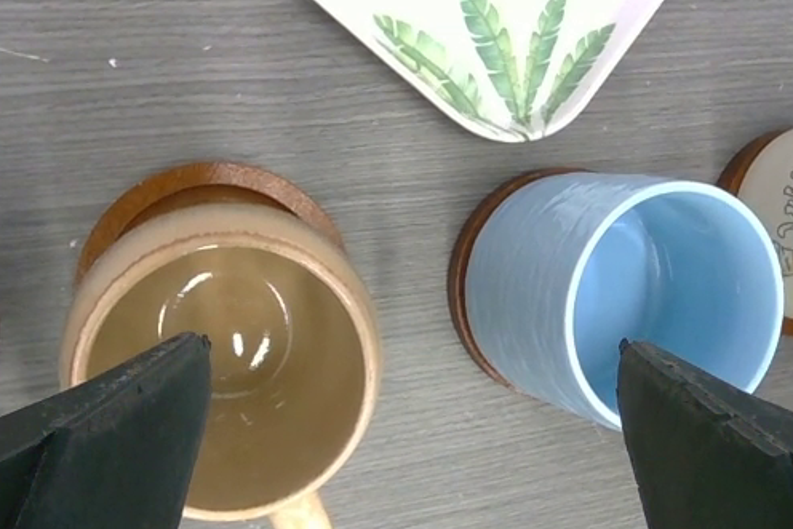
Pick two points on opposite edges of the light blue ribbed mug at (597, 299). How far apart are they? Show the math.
Physical size: about 13.3 cm
Endpoints: (450, 288), (781, 314)
Apparent size = sqrt((781 - 450)^2 + (314 - 288)^2) = 332 px
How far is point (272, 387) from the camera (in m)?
0.26
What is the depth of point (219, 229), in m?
0.20
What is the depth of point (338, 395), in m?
0.22
